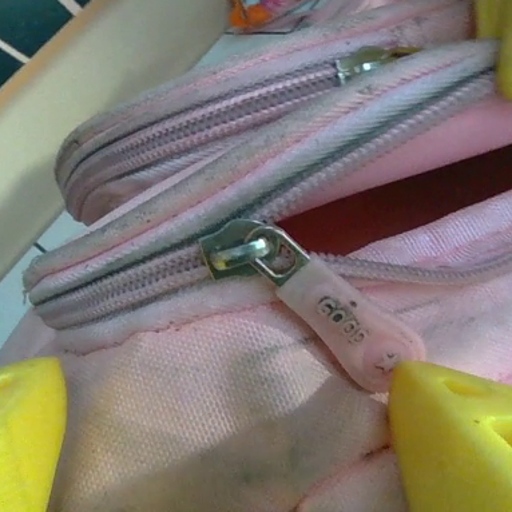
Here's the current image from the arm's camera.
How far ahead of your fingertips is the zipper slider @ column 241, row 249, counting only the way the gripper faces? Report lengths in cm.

0.6 cm.

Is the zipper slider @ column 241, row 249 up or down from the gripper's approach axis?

Up.

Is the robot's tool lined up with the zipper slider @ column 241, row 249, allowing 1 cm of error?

No.

